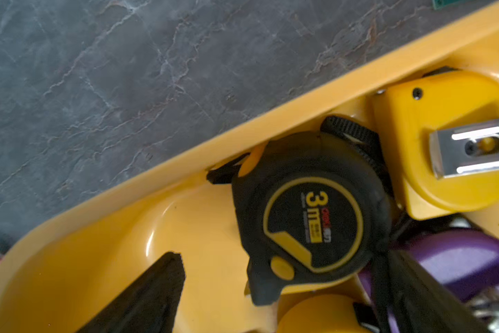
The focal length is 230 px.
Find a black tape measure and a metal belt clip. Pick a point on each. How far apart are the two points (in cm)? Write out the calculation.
Black tape measure: at (312, 208), depth: about 9.2 cm
Metal belt clip: at (479, 147), depth: about 9.5 cm
Offset across the image: about 7.2 cm
Depth offset = 9.5 - 9.2 = 0.3 cm
Straight-line distance = sqrt(offset across the image^2 + depth offset^2) = sqrt(7.2^2 + 0.3^2) = 7.2 cm
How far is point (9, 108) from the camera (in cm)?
12.9
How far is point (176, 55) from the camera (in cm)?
12.1
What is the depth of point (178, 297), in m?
0.096
